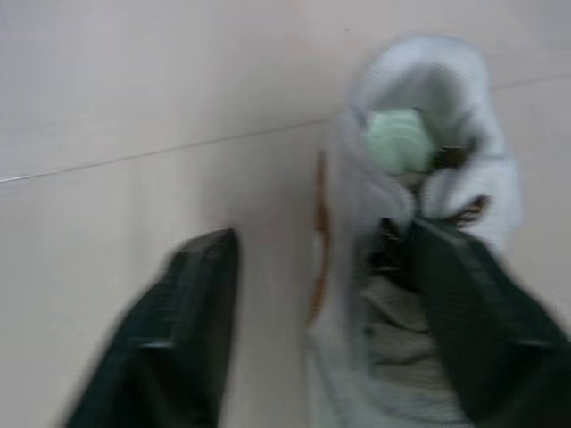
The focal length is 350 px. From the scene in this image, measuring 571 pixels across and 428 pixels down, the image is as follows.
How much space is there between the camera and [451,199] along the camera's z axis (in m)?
0.092

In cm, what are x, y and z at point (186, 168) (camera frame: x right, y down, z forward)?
(-4.6, -1.9, 16.3)

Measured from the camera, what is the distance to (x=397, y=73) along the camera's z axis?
103 millimetres

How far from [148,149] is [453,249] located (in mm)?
145

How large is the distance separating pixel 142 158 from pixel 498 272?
0.153 m

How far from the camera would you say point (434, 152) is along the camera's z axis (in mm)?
108

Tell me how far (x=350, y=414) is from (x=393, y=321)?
1.06 inches

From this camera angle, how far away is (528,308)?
0.062 metres

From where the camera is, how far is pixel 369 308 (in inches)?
3.64

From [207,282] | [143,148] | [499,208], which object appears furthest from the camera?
[143,148]

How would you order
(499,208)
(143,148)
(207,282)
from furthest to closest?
1. (143,148)
2. (499,208)
3. (207,282)

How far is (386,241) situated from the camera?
0.308 ft

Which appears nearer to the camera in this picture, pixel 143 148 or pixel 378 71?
pixel 378 71

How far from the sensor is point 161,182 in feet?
0.525

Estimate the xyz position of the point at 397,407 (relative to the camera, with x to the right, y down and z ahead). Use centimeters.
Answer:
(2.7, 4.8, 8.6)

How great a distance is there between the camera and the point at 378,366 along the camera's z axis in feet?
0.292

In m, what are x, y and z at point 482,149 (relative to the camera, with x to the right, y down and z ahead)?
(0.055, -0.017, 0.098)

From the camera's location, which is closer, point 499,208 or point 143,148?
point 499,208

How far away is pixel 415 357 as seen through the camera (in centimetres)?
8.6

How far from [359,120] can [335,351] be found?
0.214 ft

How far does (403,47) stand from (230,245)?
0.250 ft

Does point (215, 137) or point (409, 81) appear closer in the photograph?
point (409, 81)

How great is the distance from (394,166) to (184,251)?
2.65 inches
